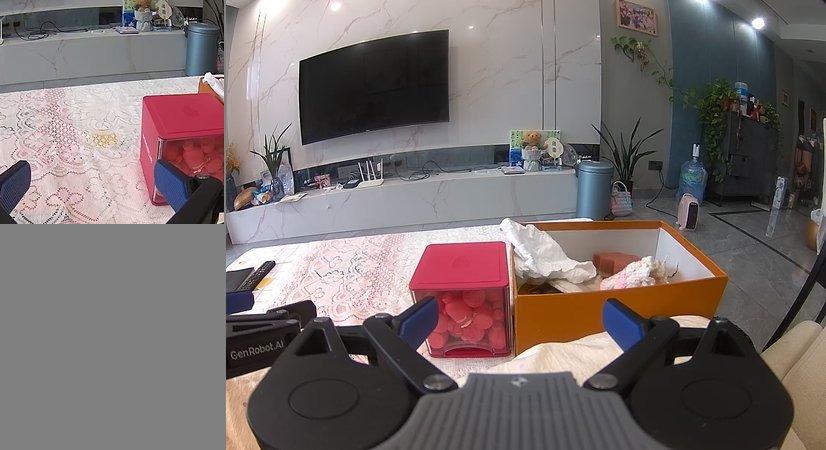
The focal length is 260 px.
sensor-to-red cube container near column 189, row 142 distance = 0.31 m.
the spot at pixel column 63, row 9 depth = 1.87 m.
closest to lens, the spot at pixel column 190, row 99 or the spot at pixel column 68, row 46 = The spot at pixel column 190, row 99.
